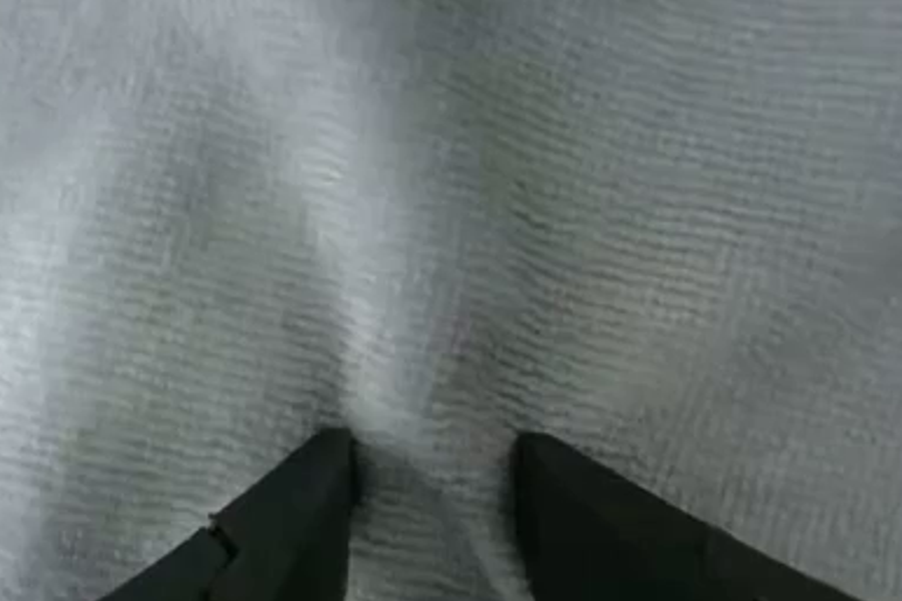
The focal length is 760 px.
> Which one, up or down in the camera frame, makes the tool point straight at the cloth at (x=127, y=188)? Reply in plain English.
In the wrist camera frame, the gripper points at the cloth by going up.
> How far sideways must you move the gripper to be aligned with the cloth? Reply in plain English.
The side-to-side move that centers the gripper on the cloth is 43 mm left.
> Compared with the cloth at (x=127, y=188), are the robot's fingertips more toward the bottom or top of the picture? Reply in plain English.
The robot's fingertips are closer to the bottom edge than the cloth at (x=127, y=188).
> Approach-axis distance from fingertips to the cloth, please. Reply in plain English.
Ignoring sideways offset, the cloth is ahead of the fingertips along the gripper's pointing direction by 10 mm.
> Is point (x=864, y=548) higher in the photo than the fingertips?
No.
